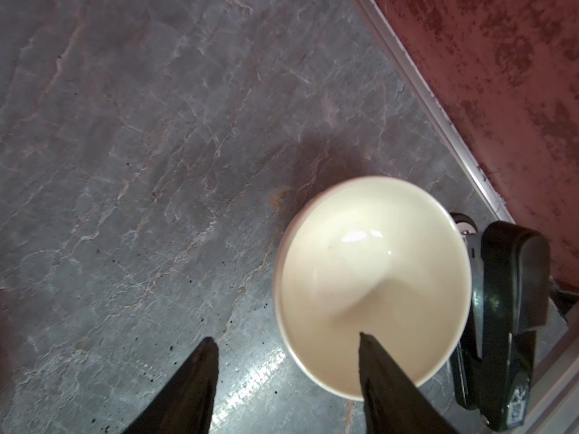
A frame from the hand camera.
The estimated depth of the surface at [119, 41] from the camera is 6.6 in.
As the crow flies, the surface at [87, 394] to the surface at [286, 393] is 5.5 in.
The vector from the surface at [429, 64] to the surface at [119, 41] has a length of 10.6 in.
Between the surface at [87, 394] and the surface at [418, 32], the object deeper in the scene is the surface at [418, 32].
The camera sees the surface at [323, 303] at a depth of 7.1 in.
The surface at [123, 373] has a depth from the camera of 6.7 in.
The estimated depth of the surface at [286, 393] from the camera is 7.5 in.
